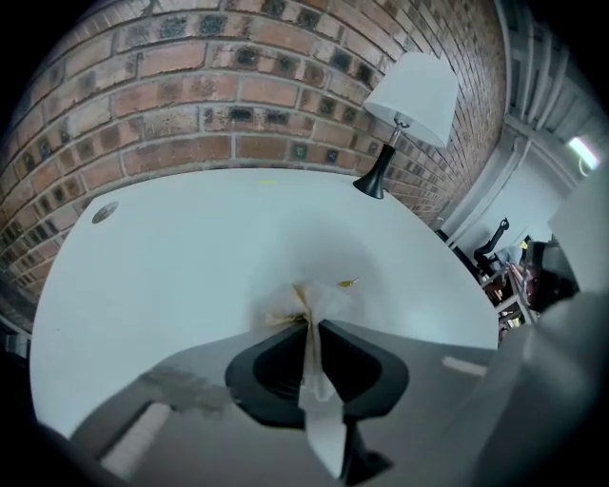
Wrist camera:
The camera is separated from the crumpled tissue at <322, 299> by twelve centimetres.
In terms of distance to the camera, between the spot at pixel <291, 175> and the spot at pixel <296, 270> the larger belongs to the spot at pixel <291, 175>.
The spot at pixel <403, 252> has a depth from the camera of twenty-two centimetres.
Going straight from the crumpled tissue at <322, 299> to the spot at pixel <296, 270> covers four centimetres.
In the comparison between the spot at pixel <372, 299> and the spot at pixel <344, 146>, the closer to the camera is the spot at pixel <372, 299>.
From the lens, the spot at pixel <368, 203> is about thirty-two centimetres away.
